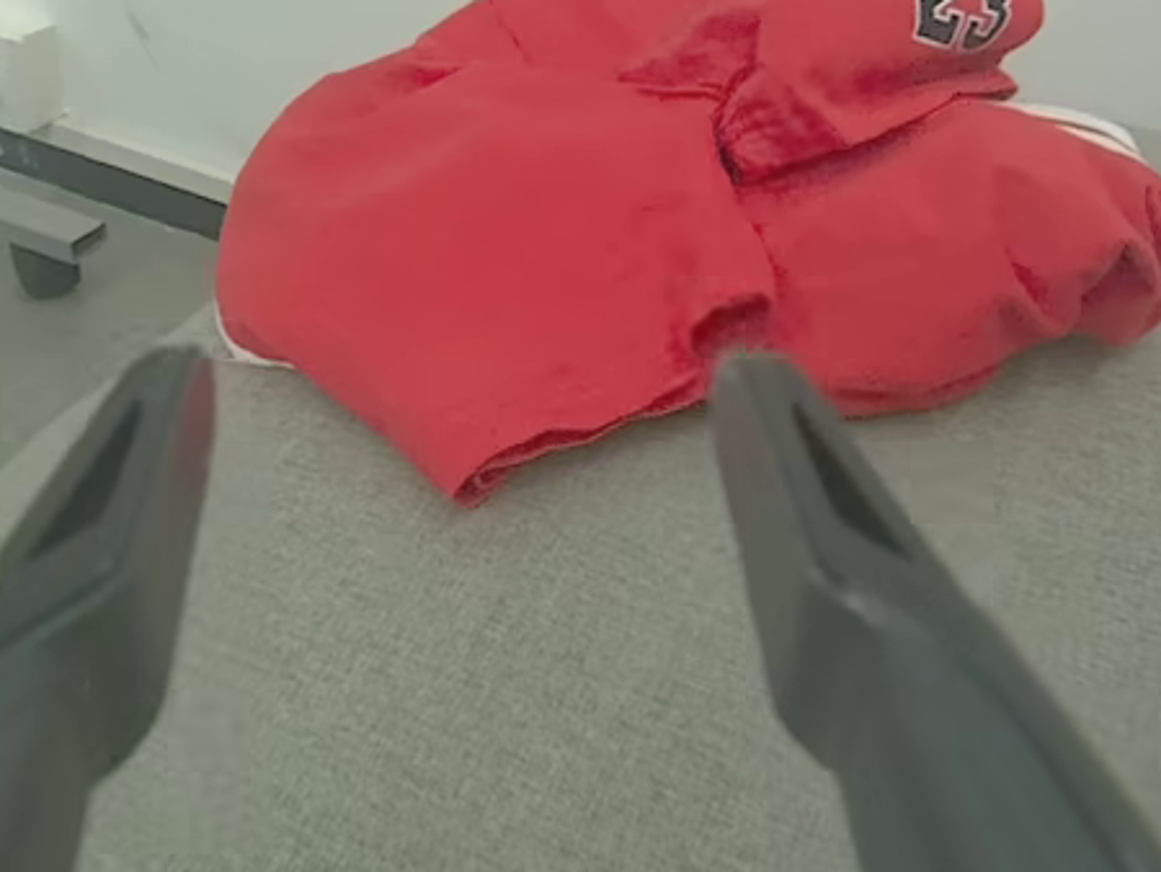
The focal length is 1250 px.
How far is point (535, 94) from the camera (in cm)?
39.5
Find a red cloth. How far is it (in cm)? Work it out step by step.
Position in the image: (684, 158)
Edge pixels: (220, 293), (1059, 124)
Span in pixels = sqrt((1059 - 220)^2 + (293 - 124)^2) = 856 px
True span: about 24.0 cm
Depth = focal length * true span / span in pixels = 1250 * 24.0 / 856 = 35.0 cm
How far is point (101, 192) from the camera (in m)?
1.121
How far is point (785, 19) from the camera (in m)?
0.357
